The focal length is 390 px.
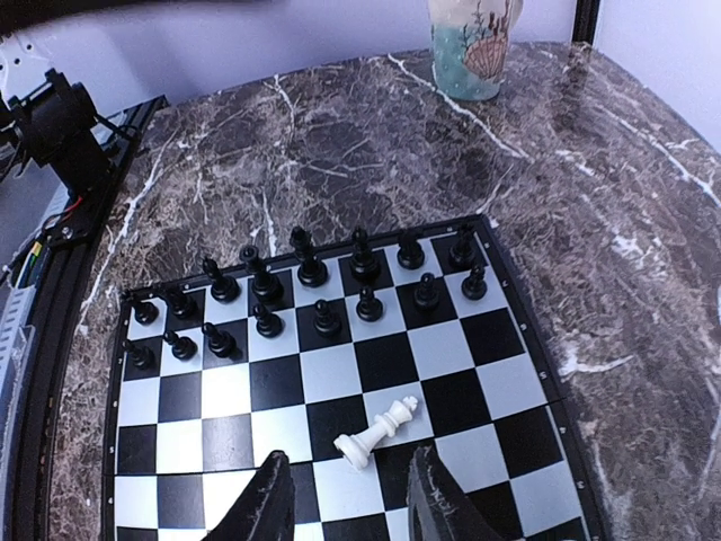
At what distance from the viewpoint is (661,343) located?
199 mm

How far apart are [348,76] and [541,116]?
24.5cm

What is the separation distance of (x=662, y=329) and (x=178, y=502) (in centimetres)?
32.4

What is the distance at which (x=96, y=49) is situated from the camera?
43.9 centimetres

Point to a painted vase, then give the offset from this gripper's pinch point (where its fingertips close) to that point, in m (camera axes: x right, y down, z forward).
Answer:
(473, 45), offset (0.123, -0.277, 0.235)

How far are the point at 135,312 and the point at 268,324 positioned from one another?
107mm

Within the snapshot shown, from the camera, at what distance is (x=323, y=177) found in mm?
336

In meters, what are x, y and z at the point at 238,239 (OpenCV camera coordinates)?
(-0.091, -0.026, 0.305)

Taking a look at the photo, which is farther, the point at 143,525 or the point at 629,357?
the point at 629,357

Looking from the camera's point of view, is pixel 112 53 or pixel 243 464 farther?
pixel 112 53

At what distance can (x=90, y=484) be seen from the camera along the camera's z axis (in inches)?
7.63

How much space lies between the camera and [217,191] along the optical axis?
1.141 ft

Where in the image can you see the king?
(381, 431)

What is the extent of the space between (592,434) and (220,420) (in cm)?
21.4

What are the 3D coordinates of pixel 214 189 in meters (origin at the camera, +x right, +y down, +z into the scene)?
(-0.130, -0.078, 0.350)

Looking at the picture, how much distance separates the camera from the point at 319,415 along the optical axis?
0.196 m

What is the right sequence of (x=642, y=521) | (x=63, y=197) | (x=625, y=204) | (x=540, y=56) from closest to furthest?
(x=642, y=521)
(x=625, y=204)
(x=63, y=197)
(x=540, y=56)

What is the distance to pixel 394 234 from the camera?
264 mm

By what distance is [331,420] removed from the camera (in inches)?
7.62
